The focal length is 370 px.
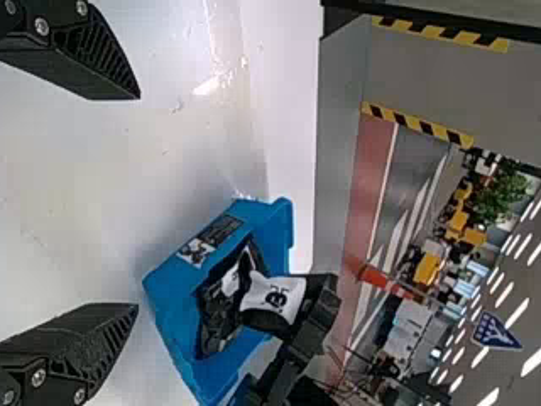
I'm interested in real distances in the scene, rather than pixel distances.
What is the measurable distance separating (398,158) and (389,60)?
5.865 feet

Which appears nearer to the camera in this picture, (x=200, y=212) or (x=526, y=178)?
(x=200, y=212)

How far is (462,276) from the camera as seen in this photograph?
24.446 ft

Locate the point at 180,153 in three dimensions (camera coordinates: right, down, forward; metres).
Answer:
(-0.101, -0.056, 0.408)

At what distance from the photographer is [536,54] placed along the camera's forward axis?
1859 millimetres

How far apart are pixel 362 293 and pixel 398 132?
8.525 ft

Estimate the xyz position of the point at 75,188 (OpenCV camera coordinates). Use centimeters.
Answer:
(-17.4, -1.3, 32.4)

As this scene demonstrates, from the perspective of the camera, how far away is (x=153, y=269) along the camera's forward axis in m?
0.446

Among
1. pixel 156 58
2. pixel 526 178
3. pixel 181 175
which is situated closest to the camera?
pixel 156 58

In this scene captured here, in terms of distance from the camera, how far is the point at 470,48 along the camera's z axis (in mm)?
2031

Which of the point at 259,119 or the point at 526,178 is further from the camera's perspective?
the point at 526,178

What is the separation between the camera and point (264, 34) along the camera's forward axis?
43.6 centimetres

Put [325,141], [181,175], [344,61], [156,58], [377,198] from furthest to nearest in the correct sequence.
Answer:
[377,198] → [325,141] → [344,61] → [181,175] → [156,58]

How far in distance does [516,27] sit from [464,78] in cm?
96.2

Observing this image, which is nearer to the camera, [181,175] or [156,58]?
[156,58]

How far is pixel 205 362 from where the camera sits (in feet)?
2.024

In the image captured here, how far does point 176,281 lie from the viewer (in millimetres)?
414

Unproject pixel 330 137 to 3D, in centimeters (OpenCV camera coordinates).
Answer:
(40.9, -44.6, 250.1)

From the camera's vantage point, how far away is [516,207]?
25.685ft

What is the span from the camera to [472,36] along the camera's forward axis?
1996 millimetres

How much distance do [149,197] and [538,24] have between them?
7.908 ft

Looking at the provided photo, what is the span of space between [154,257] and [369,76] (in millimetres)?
2421

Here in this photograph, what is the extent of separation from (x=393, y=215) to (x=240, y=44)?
4.775 meters
